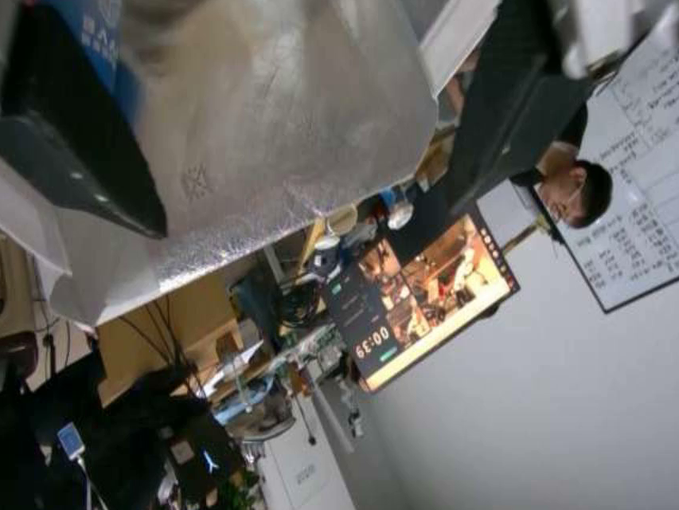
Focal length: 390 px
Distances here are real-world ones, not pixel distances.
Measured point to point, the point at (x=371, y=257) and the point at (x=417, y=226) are 19 cm apart.
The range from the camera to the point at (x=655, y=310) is 224 cm.
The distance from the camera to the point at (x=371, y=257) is 141 cm.
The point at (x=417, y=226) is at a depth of 133 cm.
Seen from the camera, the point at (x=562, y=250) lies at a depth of 262 cm.
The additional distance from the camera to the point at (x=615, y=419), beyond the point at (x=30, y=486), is 123 cm.
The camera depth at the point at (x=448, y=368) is 407 cm.
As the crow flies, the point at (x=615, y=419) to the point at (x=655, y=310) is 73 cm.
